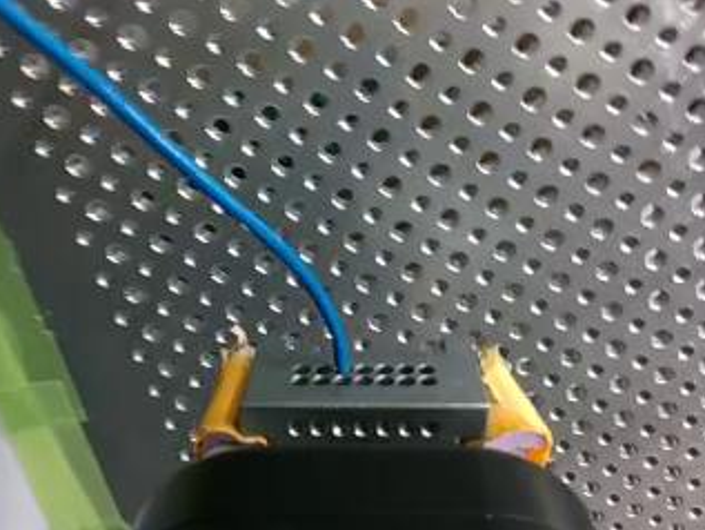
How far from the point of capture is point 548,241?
0.287 metres

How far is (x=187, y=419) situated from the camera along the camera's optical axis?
32.4cm

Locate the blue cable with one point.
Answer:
(207, 185)

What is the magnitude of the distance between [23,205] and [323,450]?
9.50 inches

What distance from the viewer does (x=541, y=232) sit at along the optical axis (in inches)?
11.08

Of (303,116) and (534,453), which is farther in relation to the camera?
(303,116)

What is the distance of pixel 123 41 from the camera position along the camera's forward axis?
253 millimetres

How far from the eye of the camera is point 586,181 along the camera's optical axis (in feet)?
0.894

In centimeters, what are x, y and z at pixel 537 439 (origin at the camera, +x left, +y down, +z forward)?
(-3.1, 3.0, 11.3)

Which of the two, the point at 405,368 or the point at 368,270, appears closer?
the point at 405,368

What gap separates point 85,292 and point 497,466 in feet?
0.834

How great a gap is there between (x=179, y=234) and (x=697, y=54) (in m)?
0.215

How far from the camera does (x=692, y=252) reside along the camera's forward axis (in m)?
0.285

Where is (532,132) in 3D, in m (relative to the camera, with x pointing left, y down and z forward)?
(-0.071, -0.052, 0.265)

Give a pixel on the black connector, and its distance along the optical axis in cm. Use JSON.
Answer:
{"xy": [365, 415], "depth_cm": 10.9}

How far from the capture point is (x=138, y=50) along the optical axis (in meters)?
0.255

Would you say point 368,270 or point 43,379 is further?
point 43,379

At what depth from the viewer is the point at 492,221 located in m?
0.280

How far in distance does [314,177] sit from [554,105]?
0.098 m
